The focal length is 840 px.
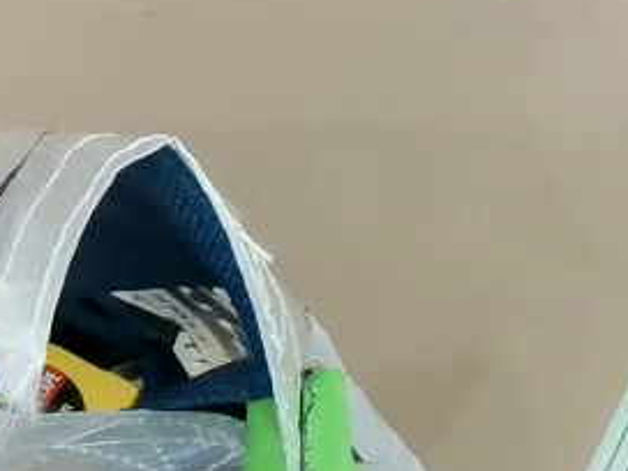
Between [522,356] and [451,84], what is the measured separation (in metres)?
0.163

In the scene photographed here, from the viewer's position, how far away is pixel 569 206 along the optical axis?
501 mm

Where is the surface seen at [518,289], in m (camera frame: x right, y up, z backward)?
(0.118, -0.032, -0.475)

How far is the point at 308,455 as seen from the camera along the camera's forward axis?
12.7 cm

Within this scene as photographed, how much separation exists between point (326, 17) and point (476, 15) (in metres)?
0.105

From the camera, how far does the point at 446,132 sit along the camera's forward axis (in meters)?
0.450

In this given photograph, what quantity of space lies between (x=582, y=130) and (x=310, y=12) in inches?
8.17

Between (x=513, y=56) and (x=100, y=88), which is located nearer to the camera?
(x=100, y=88)

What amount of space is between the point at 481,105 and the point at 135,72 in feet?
0.671

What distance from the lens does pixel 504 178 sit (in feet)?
1.550

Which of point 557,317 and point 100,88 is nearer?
point 100,88

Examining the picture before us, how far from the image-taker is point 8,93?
329mm

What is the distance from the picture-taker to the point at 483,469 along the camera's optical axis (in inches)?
17.97

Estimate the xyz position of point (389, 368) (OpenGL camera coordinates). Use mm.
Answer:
(38, -68, -425)

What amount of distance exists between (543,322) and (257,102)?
0.726ft

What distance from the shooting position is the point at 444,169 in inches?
17.68

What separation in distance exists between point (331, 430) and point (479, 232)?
34.1cm

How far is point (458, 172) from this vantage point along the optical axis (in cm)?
45.4

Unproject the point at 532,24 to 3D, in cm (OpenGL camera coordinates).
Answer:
(13.4, 12.9, -49.1)

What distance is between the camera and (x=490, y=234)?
46.5 centimetres
